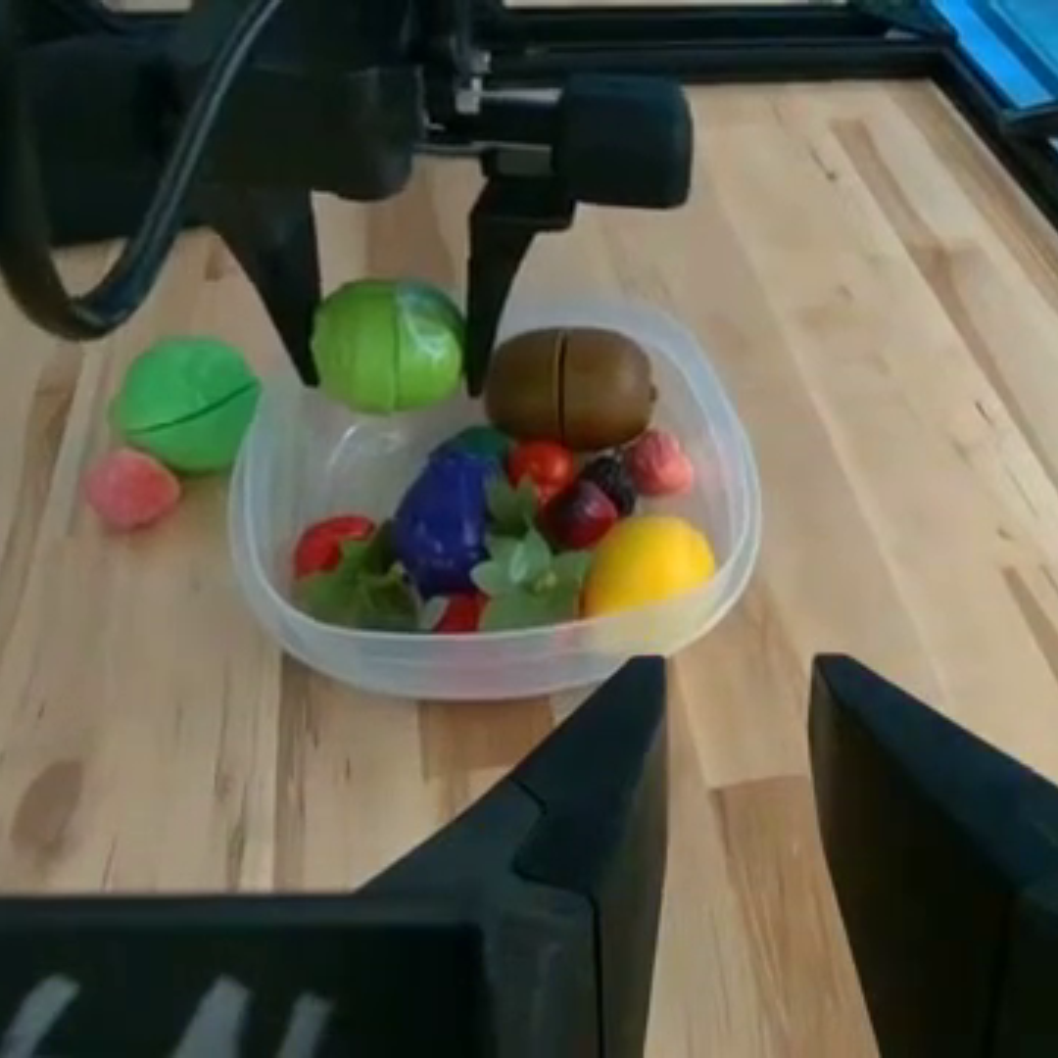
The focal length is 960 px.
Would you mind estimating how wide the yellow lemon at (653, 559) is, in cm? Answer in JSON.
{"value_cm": 4.1}

